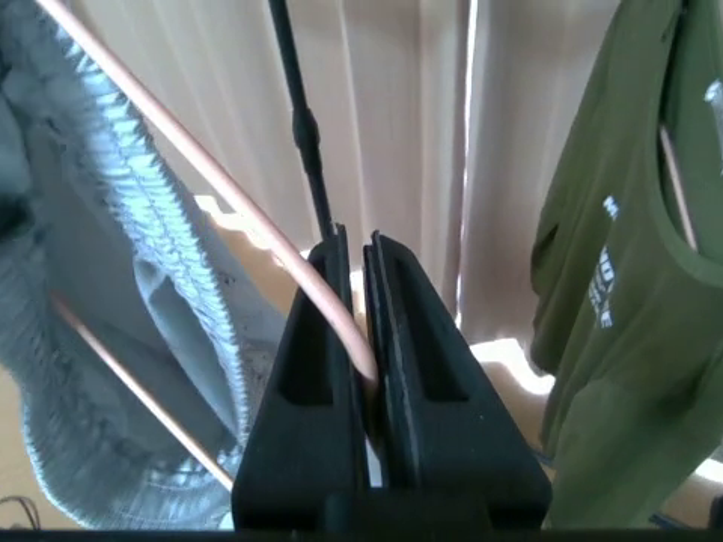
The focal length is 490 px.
1. What is the true 3D distance from pixel <481, 54> to pixel <535, 404>?
about 30.5 inches
2. Estimate the distance between the camera and pixel <666, 333>.
about 13.8 inches
3. how much deeper in the frame is pixel <535, 404> than pixel <678, 33>
about 30.3 inches
4. how far away is pixel <621, 435> from the camera in this shot
about 16.9 inches
